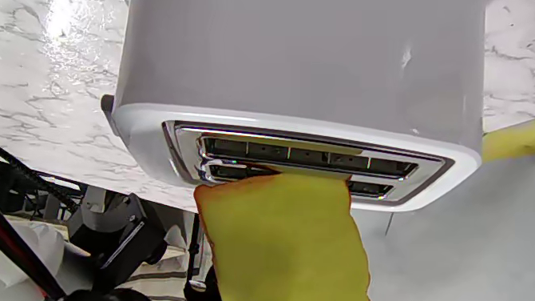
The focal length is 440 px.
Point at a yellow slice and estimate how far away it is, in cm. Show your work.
Location: (283, 234)
Endpoints: (219, 285), (362, 246)
Apparent span = √((362 - 219)² + (285 - 246)²) = 148 px
Physical span ≈ 10.0 cm
Depth = focal length × physical span / apparent span = 440 × 10.0 / 148 = 29.7 cm
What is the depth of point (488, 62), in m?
0.426
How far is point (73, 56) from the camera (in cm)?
47.3
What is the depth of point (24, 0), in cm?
39.5
